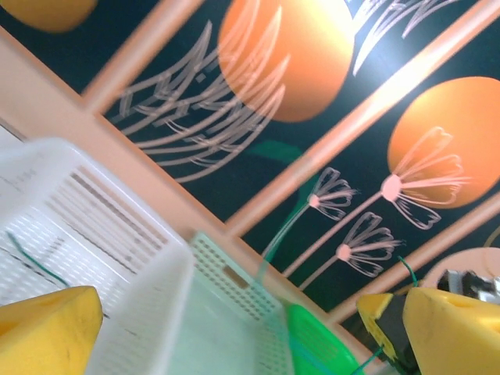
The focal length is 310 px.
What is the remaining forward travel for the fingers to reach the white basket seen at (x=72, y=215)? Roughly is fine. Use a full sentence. Counting only the direction the gripper points, the white basket seen at (x=72, y=215) is ahead of the jaw tips by 0.31 m.
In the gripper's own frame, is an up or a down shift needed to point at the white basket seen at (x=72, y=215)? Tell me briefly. It's down in the gripper's frame.
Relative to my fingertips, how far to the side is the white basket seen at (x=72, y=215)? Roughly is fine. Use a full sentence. The left/right displacement of the white basket seen at (x=72, y=215) relative to the tool tip is 0.26 m to the left.
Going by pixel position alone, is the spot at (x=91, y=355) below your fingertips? Yes.
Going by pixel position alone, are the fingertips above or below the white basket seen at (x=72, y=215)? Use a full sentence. In the photo, the fingertips are below the white basket seen at (x=72, y=215).
